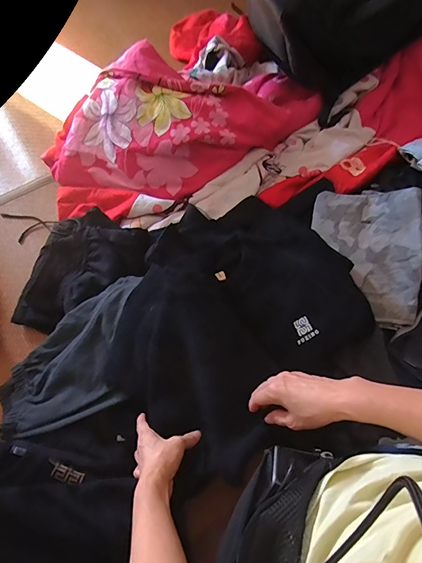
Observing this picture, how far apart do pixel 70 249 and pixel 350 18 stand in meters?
0.843

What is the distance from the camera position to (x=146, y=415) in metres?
0.571

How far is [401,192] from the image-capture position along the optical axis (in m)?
0.720

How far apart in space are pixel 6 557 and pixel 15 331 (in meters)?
0.398

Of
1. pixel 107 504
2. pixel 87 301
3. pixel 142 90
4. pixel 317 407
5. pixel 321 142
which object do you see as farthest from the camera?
pixel 321 142

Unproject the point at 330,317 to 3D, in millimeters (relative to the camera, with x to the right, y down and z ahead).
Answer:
(196, 58, 607)

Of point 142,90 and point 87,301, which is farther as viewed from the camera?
point 142,90

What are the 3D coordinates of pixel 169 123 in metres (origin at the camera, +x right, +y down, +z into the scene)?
(-0.084, -0.321, 0.752)

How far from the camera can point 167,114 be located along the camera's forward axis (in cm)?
75.3

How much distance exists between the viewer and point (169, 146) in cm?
76.2

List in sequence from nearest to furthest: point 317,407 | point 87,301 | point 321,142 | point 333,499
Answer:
point 333,499 → point 317,407 → point 87,301 → point 321,142

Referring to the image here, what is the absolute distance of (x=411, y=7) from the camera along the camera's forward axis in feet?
2.700

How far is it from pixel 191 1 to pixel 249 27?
0.347m

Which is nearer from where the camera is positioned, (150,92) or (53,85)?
(150,92)

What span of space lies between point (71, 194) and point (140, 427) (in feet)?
1.839

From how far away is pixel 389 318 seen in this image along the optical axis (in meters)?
0.693

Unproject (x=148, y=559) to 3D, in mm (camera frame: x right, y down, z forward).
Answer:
(-56, 249, 330)

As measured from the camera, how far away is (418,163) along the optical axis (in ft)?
2.471

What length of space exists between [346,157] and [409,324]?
42.1 cm

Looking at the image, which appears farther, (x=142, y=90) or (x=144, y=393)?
(x=142, y=90)

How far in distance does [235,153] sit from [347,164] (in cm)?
27.1

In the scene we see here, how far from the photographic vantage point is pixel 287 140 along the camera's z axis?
899mm

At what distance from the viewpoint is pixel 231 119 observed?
800 mm
